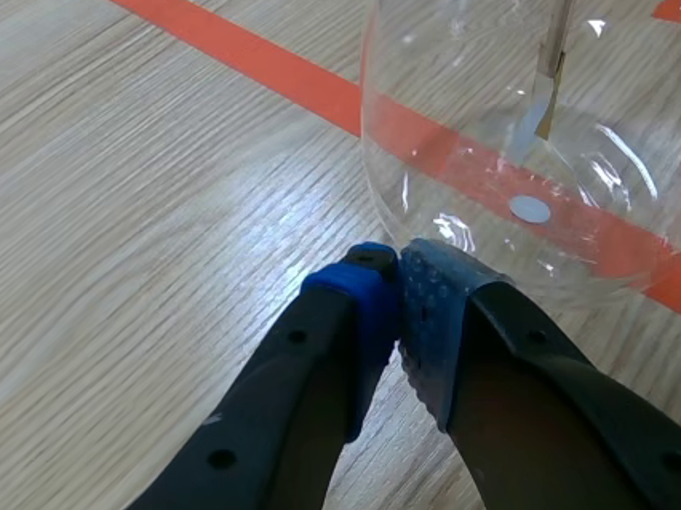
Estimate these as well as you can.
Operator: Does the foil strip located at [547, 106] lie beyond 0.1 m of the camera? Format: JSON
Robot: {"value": true}
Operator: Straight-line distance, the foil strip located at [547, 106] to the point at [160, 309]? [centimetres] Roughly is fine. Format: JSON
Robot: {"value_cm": 14}
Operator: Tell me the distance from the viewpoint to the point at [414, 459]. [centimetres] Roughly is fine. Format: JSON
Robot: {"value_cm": 15}
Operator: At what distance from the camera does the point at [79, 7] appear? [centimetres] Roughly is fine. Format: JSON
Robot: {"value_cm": 28}
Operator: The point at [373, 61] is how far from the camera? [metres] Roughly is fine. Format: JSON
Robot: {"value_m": 0.23}
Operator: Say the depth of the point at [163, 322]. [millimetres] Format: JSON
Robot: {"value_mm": 179}
